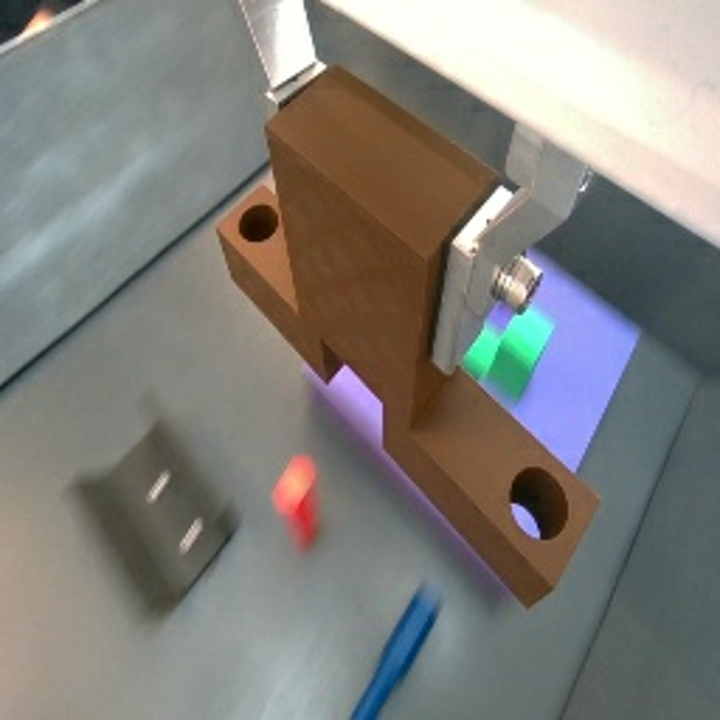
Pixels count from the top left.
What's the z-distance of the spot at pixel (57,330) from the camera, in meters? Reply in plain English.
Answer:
From the viewpoint of this photo, the spot at pixel (57,330) is 0.48 meters away.
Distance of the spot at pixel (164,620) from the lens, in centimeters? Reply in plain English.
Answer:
Looking through the camera, the spot at pixel (164,620) is about 37 centimeters away.
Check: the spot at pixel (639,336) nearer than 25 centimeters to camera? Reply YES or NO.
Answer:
NO
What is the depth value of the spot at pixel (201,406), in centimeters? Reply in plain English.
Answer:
The range from the camera to the spot at pixel (201,406) is 45 centimeters.
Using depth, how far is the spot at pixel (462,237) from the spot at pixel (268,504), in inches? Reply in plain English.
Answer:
Measured point to point, the spot at pixel (462,237) and the spot at pixel (268,504) are 14 inches apart.
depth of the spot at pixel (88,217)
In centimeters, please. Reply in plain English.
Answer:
The spot at pixel (88,217) is at a depth of 49 centimeters.
